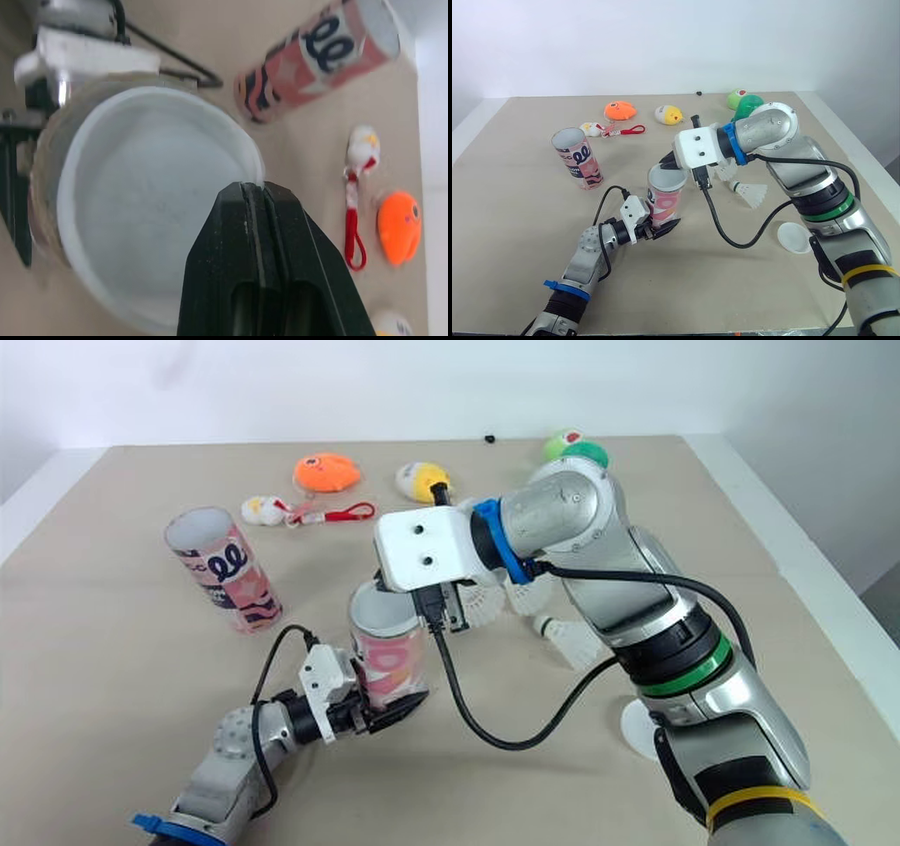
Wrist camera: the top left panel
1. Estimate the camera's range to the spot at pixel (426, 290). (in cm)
Looks like 46.9 cm.
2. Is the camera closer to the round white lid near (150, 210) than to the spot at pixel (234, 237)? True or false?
false
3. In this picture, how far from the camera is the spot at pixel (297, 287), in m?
It's 0.057 m away.
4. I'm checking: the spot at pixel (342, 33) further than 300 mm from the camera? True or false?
false
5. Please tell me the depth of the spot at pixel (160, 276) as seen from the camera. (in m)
About 0.098 m from the camera.
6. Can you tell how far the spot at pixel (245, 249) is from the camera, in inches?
About 2.4 in from the camera.
